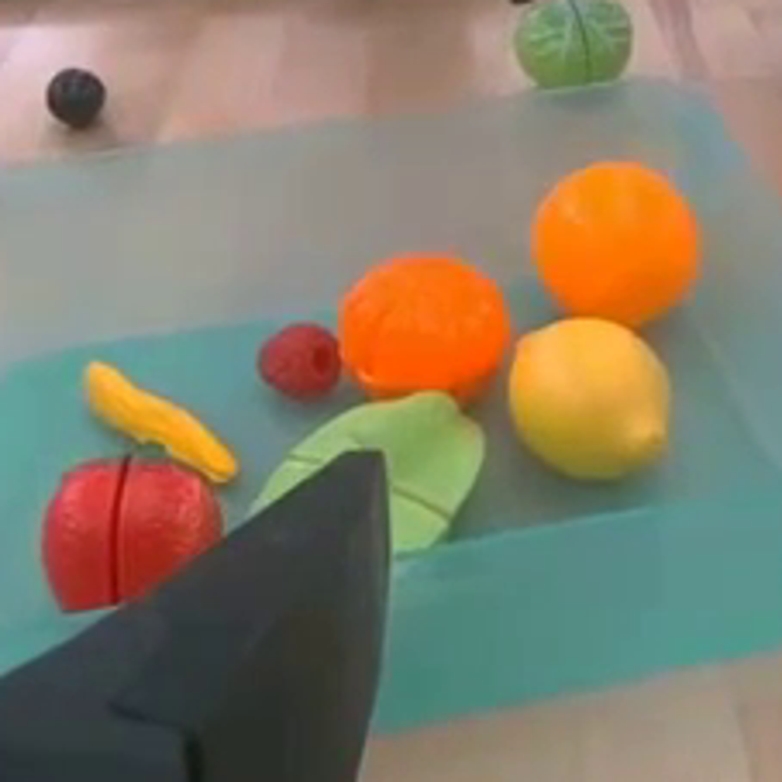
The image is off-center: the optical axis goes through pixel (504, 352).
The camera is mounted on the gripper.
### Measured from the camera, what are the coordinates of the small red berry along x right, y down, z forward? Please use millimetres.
(-61, 5, 344)

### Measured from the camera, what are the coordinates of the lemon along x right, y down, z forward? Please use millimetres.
(24, 16, 296)

